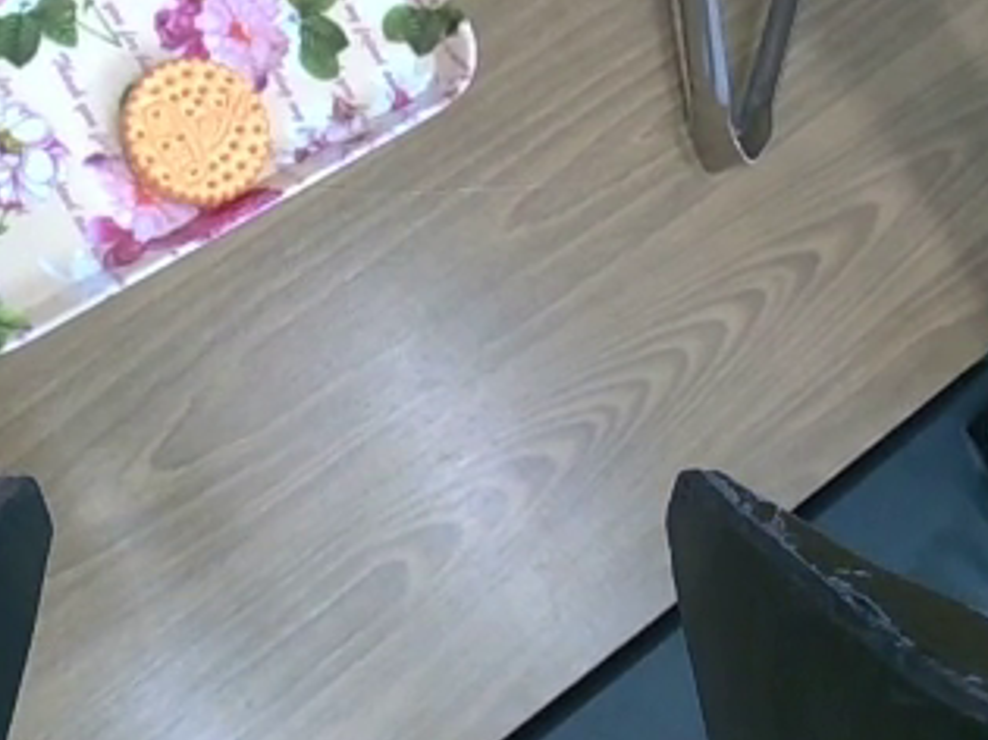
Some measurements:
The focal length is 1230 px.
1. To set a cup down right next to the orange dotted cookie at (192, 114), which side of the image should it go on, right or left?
left
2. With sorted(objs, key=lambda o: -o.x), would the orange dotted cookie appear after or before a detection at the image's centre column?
after
